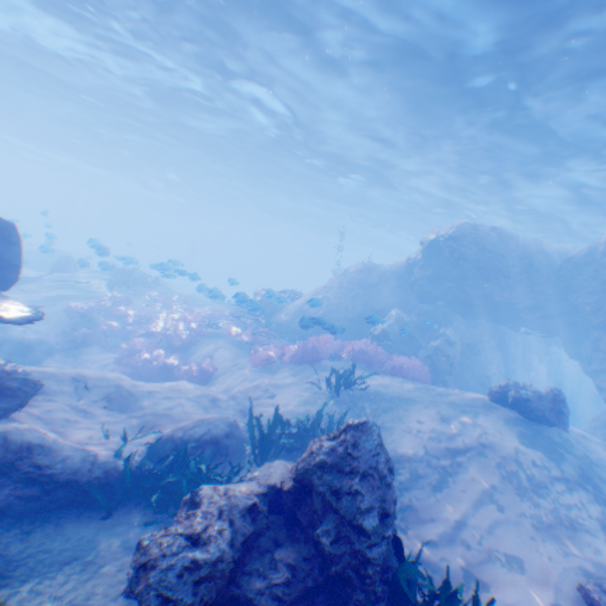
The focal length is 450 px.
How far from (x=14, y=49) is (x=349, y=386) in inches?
1044

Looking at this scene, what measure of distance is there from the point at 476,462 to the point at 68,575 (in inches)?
270

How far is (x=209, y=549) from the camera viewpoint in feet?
13.2

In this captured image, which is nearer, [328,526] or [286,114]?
[328,526]

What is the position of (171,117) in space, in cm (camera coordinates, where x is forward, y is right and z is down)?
(2877, -786, -1147)

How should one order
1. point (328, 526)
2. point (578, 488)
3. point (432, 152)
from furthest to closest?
point (432, 152), point (578, 488), point (328, 526)

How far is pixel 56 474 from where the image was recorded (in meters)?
6.35

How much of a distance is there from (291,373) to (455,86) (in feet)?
39.2

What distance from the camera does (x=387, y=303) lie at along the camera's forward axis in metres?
19.2

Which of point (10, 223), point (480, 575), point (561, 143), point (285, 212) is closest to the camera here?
point (480, 575)

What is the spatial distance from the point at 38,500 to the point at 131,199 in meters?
71.5

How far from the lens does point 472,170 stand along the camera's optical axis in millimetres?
22796

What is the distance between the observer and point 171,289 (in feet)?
96.5

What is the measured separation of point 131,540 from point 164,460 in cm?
172

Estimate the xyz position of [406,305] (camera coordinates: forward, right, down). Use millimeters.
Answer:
(19918, 4762, 85)

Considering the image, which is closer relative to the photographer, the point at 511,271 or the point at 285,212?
the point at 511,271

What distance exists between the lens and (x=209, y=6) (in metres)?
16.1

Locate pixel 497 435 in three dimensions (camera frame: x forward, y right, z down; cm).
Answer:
(952, 434, 294)

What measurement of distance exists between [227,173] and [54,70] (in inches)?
551

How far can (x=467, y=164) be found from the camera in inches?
877

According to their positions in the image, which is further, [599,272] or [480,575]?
[599,272]

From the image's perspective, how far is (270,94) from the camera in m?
21.4

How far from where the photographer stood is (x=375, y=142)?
2310 cm
